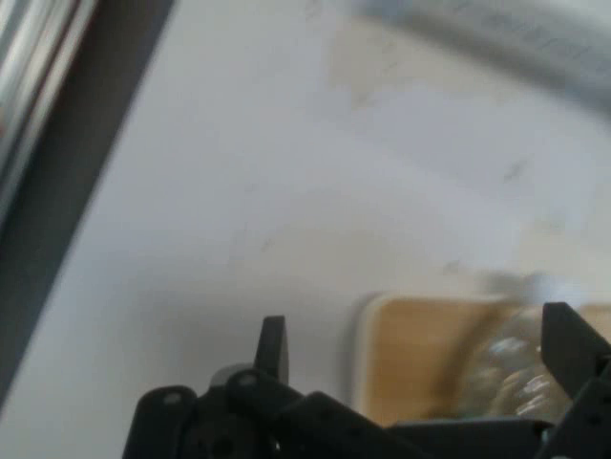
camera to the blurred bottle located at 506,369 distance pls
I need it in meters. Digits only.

0.329

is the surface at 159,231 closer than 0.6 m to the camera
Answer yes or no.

Yes

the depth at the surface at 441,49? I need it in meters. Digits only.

0.408

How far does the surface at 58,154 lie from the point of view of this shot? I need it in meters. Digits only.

0.393

